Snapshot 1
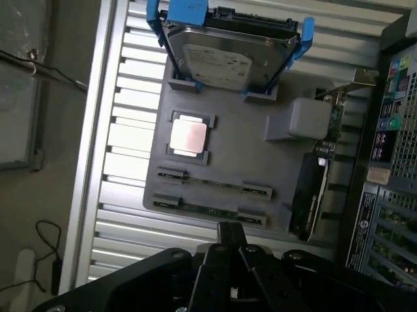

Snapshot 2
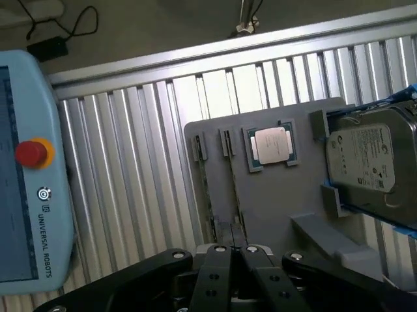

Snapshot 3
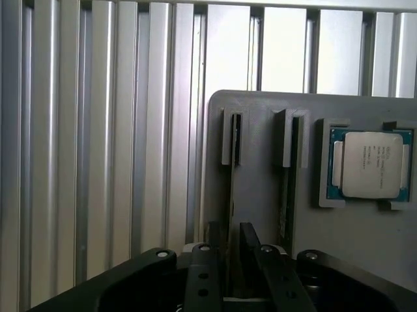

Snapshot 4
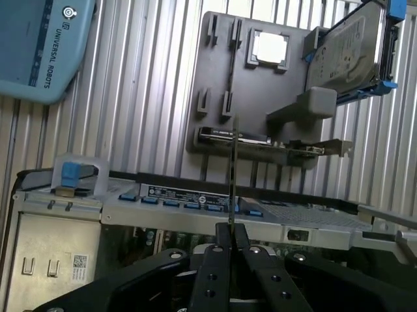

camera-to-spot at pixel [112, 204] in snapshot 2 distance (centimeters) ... 34
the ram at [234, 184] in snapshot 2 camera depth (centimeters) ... 33
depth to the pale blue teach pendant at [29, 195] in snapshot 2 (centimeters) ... 30
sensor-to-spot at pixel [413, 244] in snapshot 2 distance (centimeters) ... 34
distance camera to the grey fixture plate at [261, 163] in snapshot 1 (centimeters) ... 33
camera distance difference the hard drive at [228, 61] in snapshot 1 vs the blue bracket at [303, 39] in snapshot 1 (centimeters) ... 6
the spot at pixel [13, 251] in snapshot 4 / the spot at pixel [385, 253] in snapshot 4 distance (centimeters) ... 40
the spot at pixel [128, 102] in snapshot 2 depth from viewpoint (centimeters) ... 34
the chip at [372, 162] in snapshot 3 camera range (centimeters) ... 16
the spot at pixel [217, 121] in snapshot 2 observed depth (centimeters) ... 33
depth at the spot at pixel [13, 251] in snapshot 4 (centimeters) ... 21
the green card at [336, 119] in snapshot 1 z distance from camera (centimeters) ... 25
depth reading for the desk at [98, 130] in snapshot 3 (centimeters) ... 18
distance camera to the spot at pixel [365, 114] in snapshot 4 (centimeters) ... 42
